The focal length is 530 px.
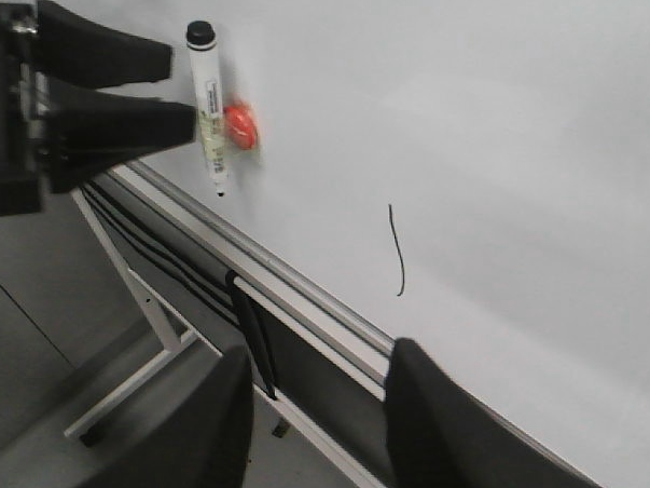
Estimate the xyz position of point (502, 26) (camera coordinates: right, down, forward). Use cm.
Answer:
(6.0, -7.4, 18.0)

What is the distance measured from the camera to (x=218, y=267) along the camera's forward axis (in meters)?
0.58

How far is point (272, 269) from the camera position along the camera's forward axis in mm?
444

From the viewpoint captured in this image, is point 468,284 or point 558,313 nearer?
point 558,313

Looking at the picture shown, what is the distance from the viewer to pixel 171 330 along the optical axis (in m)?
1.28

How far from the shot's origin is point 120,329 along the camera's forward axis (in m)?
1.34

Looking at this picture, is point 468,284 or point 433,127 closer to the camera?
point 433,127

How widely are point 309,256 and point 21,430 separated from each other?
122.8 centimetres

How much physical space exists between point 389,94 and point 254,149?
5.32 inches

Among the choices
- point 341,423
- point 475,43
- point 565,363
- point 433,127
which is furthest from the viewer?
point 341,423

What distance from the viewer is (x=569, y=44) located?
0.17 metres

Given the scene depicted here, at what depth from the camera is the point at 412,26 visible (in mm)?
204

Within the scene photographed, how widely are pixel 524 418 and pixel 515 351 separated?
0.06 m

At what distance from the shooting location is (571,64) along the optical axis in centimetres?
17.1

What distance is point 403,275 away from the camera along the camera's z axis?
312 millimetres

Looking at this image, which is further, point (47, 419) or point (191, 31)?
point (47, 419)

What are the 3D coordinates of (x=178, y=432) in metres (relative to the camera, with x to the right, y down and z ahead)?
(-0.022, 0.028, 0.078)

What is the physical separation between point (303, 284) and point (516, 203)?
229mm

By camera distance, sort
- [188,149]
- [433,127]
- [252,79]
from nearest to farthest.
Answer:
[433,127]
[252,79]
[188,149]

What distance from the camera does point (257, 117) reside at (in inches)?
12.55

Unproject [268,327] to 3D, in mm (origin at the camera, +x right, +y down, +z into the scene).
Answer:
(-70, 104, 656)

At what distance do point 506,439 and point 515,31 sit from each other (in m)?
0.15

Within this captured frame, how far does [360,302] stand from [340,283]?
20 millimetres
